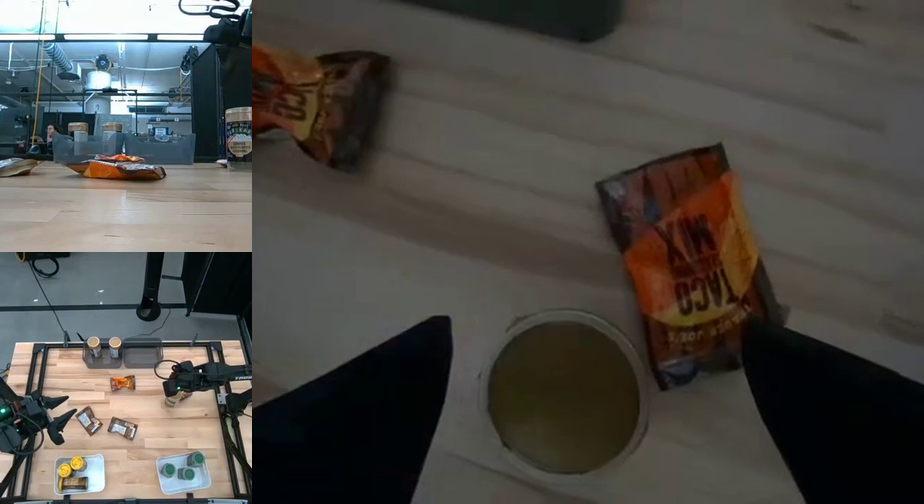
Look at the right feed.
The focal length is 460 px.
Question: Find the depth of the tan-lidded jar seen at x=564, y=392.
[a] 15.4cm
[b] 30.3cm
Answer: [a]

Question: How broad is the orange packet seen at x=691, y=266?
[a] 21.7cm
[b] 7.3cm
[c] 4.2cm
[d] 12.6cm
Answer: [b]

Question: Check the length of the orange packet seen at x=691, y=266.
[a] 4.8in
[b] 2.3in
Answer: [a]

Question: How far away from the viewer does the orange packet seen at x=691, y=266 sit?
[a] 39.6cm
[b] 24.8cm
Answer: [b]

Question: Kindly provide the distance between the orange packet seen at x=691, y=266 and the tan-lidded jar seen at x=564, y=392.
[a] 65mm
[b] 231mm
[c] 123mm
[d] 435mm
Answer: [c]

